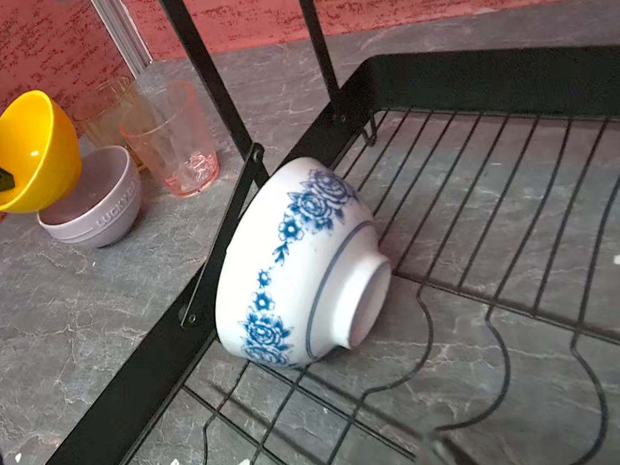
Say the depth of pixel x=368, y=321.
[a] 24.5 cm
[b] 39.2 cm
[a] 24.5 cm
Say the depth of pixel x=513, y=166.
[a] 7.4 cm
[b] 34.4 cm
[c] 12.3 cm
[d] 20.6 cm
[b] 34.4 cm
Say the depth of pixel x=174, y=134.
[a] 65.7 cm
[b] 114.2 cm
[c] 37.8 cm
[c] 37.8 cm
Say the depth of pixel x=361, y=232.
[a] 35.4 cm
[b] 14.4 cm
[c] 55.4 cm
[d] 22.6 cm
[d] 22.6 cm
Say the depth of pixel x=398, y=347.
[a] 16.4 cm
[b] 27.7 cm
[b] 27.7 cm
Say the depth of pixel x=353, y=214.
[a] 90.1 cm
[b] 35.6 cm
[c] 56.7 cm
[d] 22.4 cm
[d] 22.4 cm
